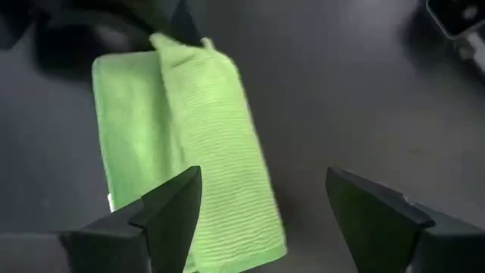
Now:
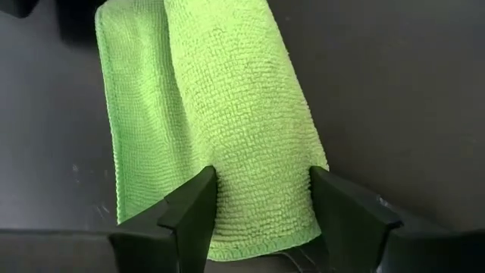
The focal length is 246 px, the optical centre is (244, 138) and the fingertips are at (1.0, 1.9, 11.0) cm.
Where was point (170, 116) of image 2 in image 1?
[160, 169]
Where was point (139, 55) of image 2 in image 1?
[133, 111]
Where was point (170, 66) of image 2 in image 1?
[162, 125]
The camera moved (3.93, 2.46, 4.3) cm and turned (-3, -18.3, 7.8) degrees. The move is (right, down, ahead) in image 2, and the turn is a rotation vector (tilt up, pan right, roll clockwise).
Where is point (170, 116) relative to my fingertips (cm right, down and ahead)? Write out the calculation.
Same point in image 1: (160, 169)
Lens distortion: small
Corrected for the turn = (160, 169) rotated by (3, 18.3, -7.8) degrees = (245, 160)
Parallax in x = 245 - 170 = 75 px
Pixels from centre = 245 - 244 = 1 px
Depth = (focal length * move right - pixels from centre * move ahead) / parallax = (246 * 3.93 - 1 * 4.3) / 75 = (966.78 - 4.3) / 75 = 962.48 / 75 = 12.8 cm
Right of the camera = (x - centre x) * depth / focal length = (170 - 244) * 12.8 / 246 = -3.9 cm
Down from the camera = (y - centre y) * depth / focal length = (116 - 138) * 12.8 / 246 = -1.1 cm
Offset = (right, down, depth) - fingertips = (-3.9, -1.1, 12.8) - (1.0, 1.9, 11.0) = (-4.9, -3.0, 1.8) cm
Would the fingertips close on that exact spot? no
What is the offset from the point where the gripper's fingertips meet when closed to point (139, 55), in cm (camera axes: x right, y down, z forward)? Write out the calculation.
Same point in image 1: (133, 111)
Lens distortion: small
Corrected for the turn = (133, 111) rotated by (3, 18.3, -7.8) degrees = (214, 110)
Parallax in x = 214 - 139 = 75 px
Pixels from centre = 214 - 244 = -30 px
Depth = (focal length * move right - pixels from centre * move ahead) / parallax = (246 * 3.93 - (-30) * 4.3) / 75 = (966.78 - (-129)) / 75 = 1095.78 / 75 = 14.6 cm
Right of the camera = (x - centre x) * depth / focal length = (139 - 244) * 14.6 / 246 = -6.2 cm
Down from the camera = (y - centre y) * depth / focal length = (55 - 138) * 14.6 / 246 = -4.9 cm
Offset = (right, down, depth) - fingertips = (-6.2, -4.9, 14.6) - (1.0, 1.9, 11.0) = (-7.2, -6.8, 3.6) cm
Would the fingertips close on that exact spot? no
